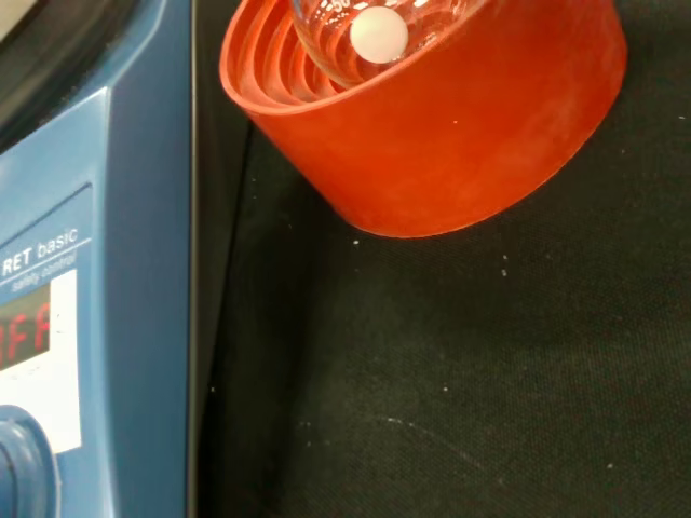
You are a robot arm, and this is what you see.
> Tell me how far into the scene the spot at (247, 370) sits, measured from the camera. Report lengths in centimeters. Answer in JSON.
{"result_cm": 17.6}
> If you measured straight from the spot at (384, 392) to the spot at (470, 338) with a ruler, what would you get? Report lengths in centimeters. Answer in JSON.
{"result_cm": 2.3}
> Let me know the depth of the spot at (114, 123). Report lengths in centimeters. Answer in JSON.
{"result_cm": 16.3}
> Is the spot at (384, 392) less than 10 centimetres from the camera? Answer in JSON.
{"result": false}
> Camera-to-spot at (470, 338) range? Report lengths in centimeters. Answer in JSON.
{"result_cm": 14.5}
